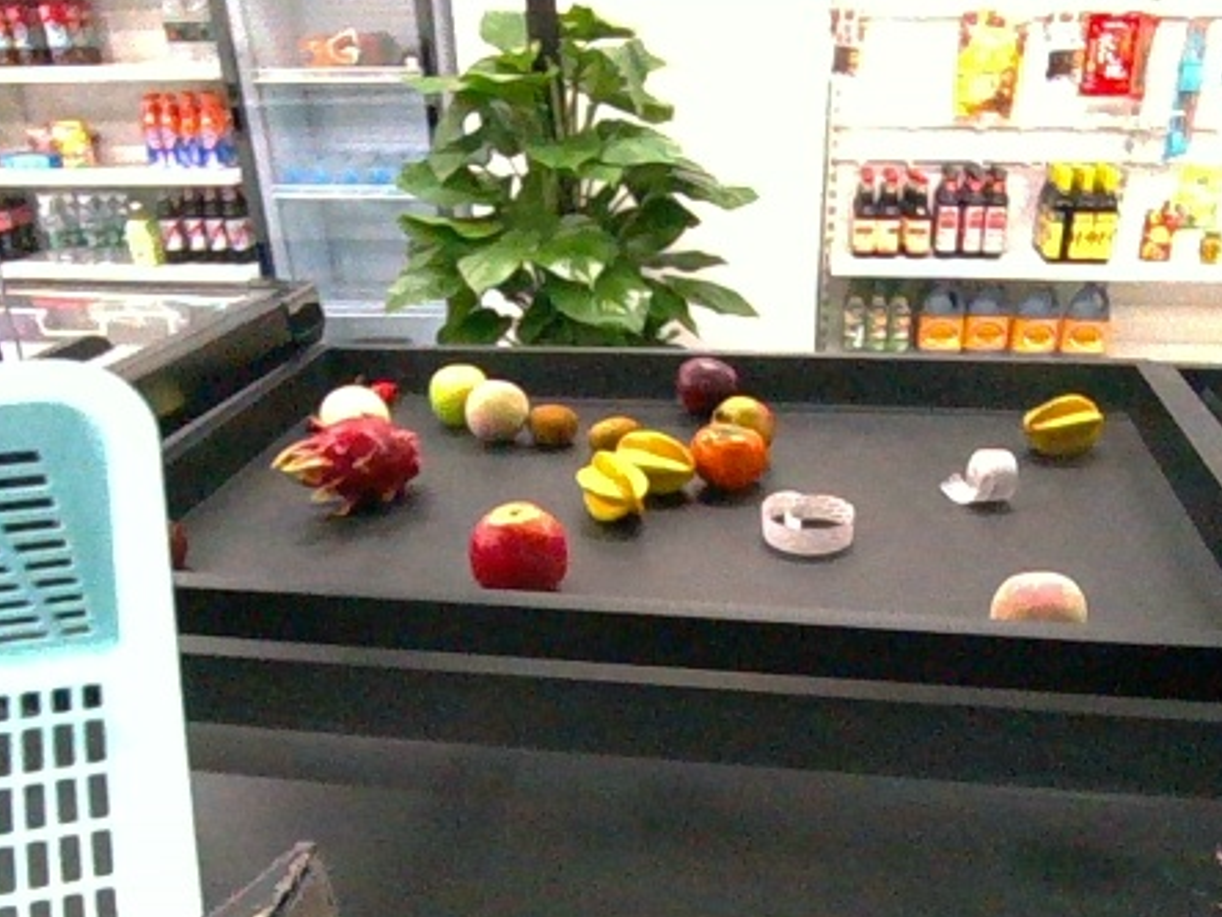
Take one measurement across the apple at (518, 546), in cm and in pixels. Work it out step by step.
Real size ≈ 9.4 cm
Endpoints: (469, 546), (568, 546)
Apparent size = 568 - 469 = 99 px
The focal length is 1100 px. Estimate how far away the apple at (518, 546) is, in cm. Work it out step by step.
Distance from the camera = focal length * real size / apparent size = 1100 * 9.4 / 99 = 104.4 cm
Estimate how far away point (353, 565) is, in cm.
111.9
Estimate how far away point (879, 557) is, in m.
1.122
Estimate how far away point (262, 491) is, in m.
1.285
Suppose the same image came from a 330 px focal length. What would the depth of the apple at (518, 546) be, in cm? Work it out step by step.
Distance from the camera = focal length * real size / apparent size = 330 * 9.4 / 99 = 31.3 cm
